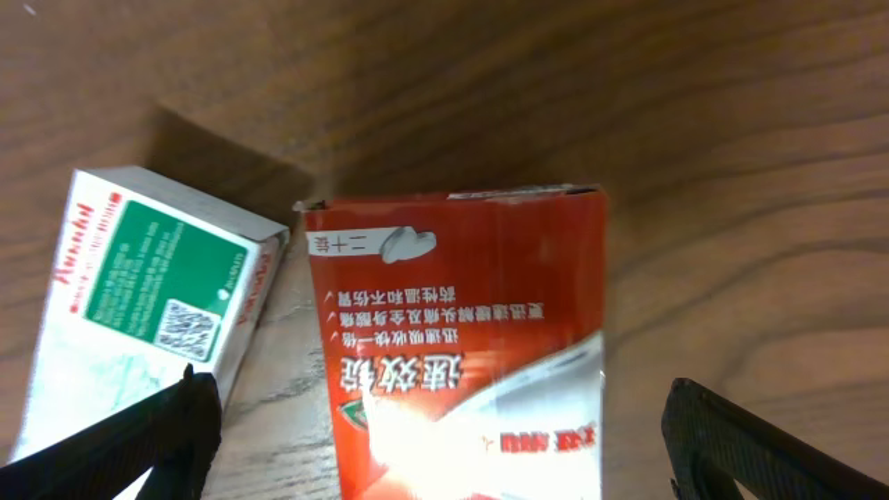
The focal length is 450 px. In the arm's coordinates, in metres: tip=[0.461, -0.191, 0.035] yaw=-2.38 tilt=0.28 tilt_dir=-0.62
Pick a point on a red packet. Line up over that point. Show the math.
Red packet: pixel (459, 277)
Where the gripper would land: (442, 389)
Gap right in the picture ≈ 0.004 m
Gap up in the picture ≈ 0.028 m
Picture right, in the arm's axes = (cos(yaw), sin(yaw)) = (cos(-2.38), sin(-2.38)) = (-0.724, -0.690)
Picture up, in the arm's axes = (-sin(yaw), cos(yaw)) = (0.690, -0.724)
Move = gap right × picture right + gap up × picture up = 0.004 × (-0.724, -0.690) + 0.028 × (0.690, -0.724) = (0.016, -0.023) m
New position = tip + move = (0.461, -0.191) + (0.016, -0.023) = (0.477, -0.214) m
Length of the move = √(0.016² + (-0.023)²) = 0.028 m
Already lined up (within 0.02 m)? 0.028 ≥ 0.02, so no
